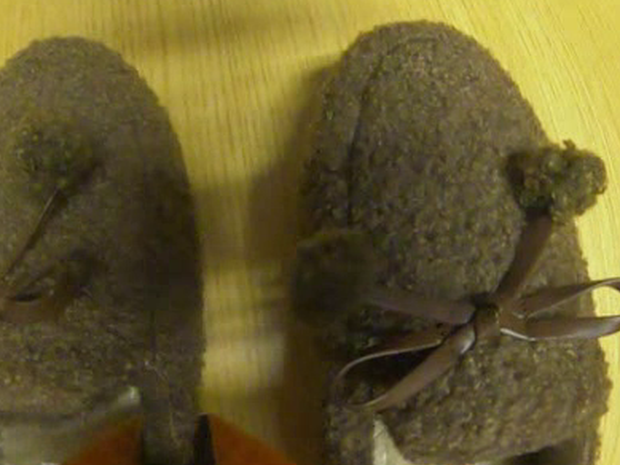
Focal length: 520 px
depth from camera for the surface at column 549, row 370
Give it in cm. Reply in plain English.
Looks like 11.8 cm.
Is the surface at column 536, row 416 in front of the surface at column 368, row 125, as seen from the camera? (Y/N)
Y
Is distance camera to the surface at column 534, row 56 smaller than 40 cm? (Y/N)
Y
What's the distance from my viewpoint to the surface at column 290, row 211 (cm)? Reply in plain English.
18.2 cm or so.
